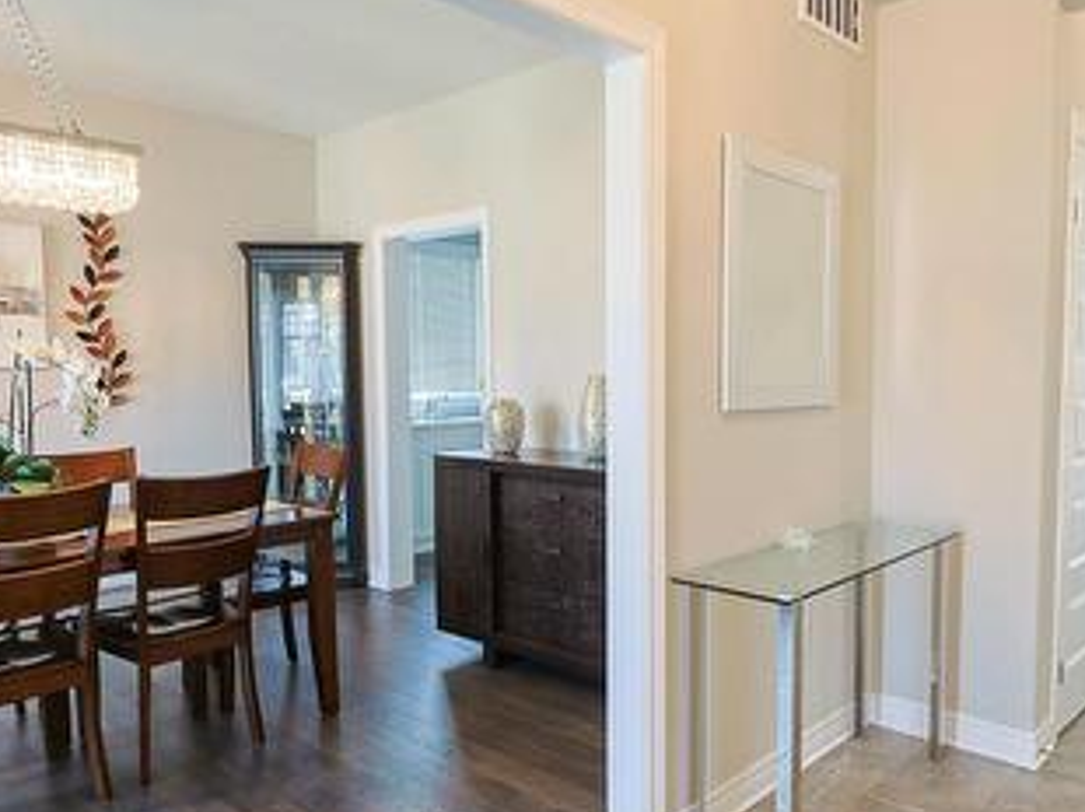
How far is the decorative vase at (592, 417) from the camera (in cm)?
379.1
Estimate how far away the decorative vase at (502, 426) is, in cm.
395.9
